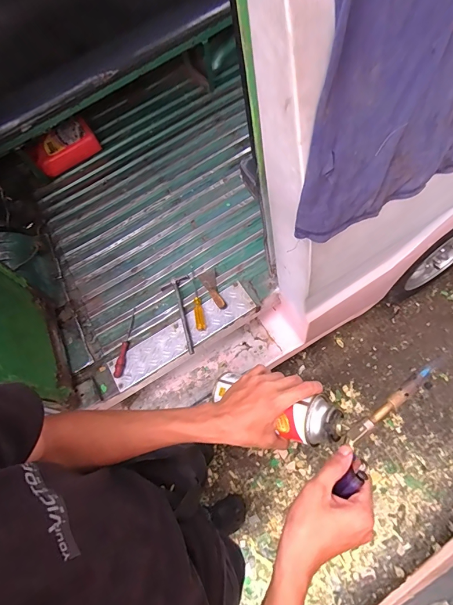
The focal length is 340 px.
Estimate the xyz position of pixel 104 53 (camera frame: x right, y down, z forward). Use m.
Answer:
(-0.431, -0.876, 1.154)

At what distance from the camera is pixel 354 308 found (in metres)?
1.053

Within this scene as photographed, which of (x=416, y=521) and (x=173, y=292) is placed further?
(x=416, y=521)

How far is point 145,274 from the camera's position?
1.133 m

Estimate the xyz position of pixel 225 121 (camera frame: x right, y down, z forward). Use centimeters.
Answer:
(-0.6, -73.5, 136.3)

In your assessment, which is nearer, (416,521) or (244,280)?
(244,280)

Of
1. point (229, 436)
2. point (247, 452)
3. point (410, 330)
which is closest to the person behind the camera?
point (229, 436)

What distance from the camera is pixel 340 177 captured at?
19.95 inches

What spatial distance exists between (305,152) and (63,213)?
112.5 centimetres

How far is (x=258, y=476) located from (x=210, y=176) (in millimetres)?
1127

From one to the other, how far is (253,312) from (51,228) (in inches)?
33.34

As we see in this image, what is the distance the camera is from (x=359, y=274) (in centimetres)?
89.7

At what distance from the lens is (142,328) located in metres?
1.046

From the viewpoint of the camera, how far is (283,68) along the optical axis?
1.267 feet

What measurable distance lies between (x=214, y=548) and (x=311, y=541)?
184 millimetres

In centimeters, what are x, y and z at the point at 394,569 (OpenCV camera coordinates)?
(53.3, 84.5, 116.1)

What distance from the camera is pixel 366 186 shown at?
546 mm

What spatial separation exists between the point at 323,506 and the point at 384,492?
108.2 centimetres

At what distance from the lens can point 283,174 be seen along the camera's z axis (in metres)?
0.553

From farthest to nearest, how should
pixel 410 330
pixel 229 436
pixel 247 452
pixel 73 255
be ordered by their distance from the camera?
1. pixel 410 330
2. pixel 247 452
3. pixel 73 255
4. pixel 229 436

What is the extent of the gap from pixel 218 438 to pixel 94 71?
4.245ft

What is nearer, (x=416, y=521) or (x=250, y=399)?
(x=250, y=399)

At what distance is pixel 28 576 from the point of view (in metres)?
0.223
